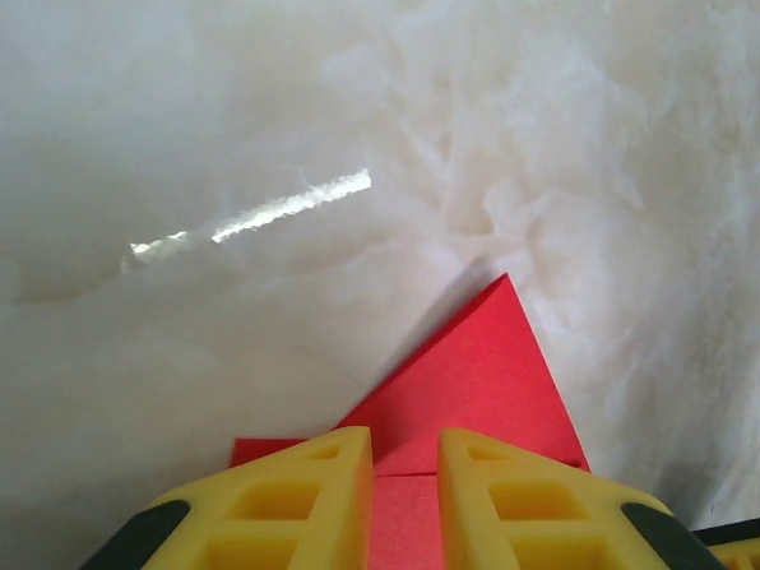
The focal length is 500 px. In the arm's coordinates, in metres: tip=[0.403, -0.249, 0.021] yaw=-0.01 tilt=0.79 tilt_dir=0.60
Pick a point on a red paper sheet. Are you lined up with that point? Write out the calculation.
Red paper sheet: pixel (475, 366)
Spot straight below the gripper: (383, 441)
Offset right in the image ≈ 0.023 m
Offset up in the image ≈ 0.012 m
Image right, in the arm's axes = (cos(yaw), sin(yaw)) = (cos(-0.01), sin(-0.01)) = (1.000, -0.010)
Image up, in the arm's axes = (-sin(yaw), cos(yaw)) = (0.010, 1.000)
Move = offset right × image right + offset up × image up = 0.023 × (1.000, -0.010) + 0.012 × (0.010, 1.000) = (0.023, 0.012) m
Goal = tip + move = (0.403, -0.249) + (0.023, 0.012) = (0.426, -0.237) m
Distance to move = √(0.023² + 0.012²) = 0.026 m
Lined up (within 0.02 m)? 0.026 ≥ 0.02, so no
